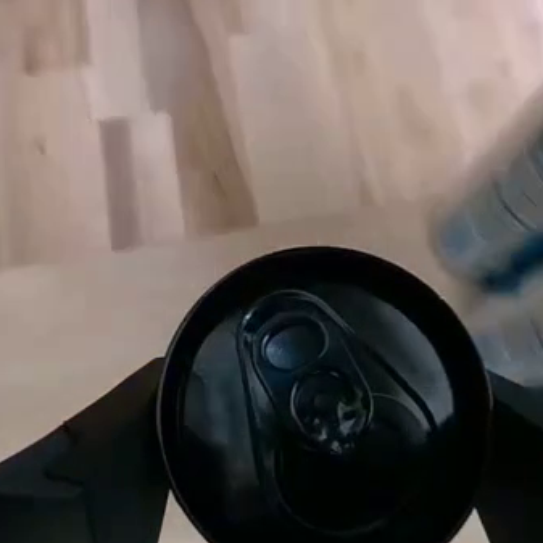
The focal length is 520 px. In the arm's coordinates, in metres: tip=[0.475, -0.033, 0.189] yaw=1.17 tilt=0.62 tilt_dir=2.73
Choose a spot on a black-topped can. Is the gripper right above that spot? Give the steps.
Black-topped can: pixel (316, 410)
Going straight down, the gripper lands at: (327, 378)
Gap right in the image ≈ -0.004 m
Gap up in the image ≈ -0.007 m
Image right, in the arm's axes = (cos(yaw), sin(yaw)) = (cos(1.17), sin(1.17)) = (0.390, 0.921)
Image up, in the arm's axes = (-sin(yaw), cos(yaw)) = (-0.921, 0.390)
Move = gap right * image right + gap up * image up = -0.004 * (0.390, 0.921) + (-0.007) * (-0.921, 0.390) = (0.005, -0.006) m
Target = tip + move = (0.475, -0.033) + (0.005, -0.006) = (0.480, -0.039) m
Distance to move = sqrt(0.005^2 + (-0.006)^2) = 0.008 m
Lined up (within 0.02 m)? 0.008 < 0.02, so yes
